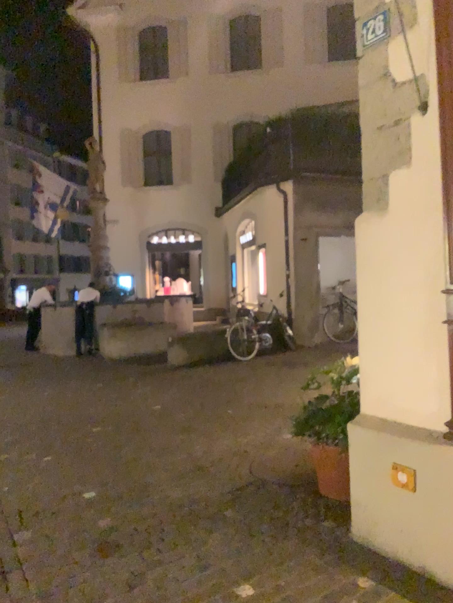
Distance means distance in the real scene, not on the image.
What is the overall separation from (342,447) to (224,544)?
94cm

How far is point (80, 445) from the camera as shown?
4910mm

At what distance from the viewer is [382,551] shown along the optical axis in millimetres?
2756

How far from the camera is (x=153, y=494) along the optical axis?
373 cm

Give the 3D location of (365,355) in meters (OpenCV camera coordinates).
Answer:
(0.83, 0.36, 3.01)

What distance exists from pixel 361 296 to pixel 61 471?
116 inches

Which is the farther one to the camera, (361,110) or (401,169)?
(361,110)

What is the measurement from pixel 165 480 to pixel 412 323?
2341mm

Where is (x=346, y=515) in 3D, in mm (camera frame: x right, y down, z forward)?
(738, 1346, 3084)

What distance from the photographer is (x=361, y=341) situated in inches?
120

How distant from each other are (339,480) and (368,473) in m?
0.55

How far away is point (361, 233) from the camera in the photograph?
118 inches

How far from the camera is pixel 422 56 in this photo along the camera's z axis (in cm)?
256

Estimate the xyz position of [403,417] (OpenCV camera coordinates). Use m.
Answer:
(0.97, 0.67, 2.77)

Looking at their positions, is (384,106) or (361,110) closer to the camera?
(384,106)

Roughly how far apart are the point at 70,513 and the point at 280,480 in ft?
4.99

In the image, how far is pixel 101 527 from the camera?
331 cm

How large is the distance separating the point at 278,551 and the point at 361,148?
2386mm

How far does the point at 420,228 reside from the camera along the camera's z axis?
2623mm

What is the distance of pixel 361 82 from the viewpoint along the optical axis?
2988 millimetres
